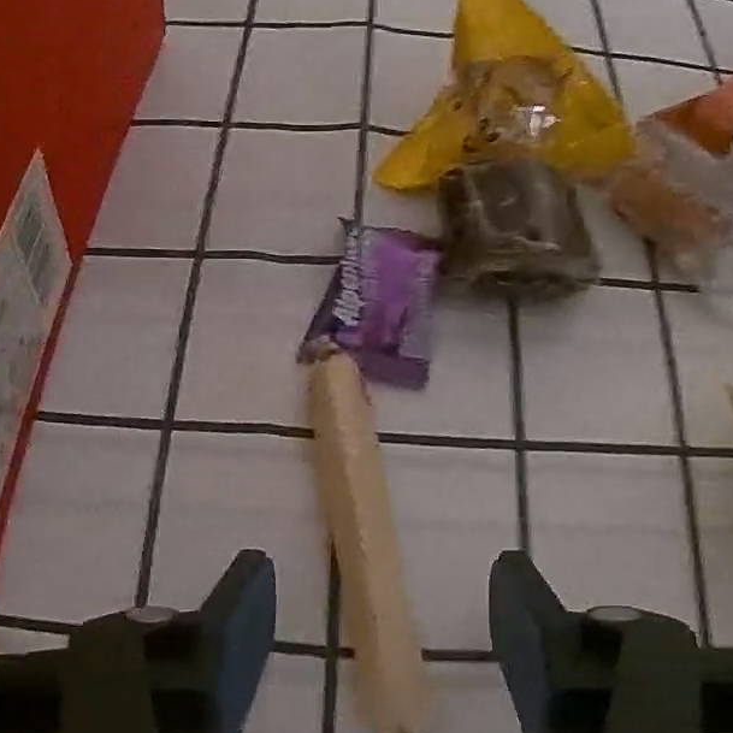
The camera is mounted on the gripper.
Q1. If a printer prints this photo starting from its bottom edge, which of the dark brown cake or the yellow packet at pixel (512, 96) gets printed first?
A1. the dark brown cake

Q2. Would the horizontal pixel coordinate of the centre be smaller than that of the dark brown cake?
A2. yes

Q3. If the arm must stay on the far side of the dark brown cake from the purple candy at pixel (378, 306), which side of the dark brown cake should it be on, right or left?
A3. right

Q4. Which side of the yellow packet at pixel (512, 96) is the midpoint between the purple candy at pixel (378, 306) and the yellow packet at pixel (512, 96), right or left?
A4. left

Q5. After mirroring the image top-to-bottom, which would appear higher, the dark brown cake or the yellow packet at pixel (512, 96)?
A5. the dark brown cake

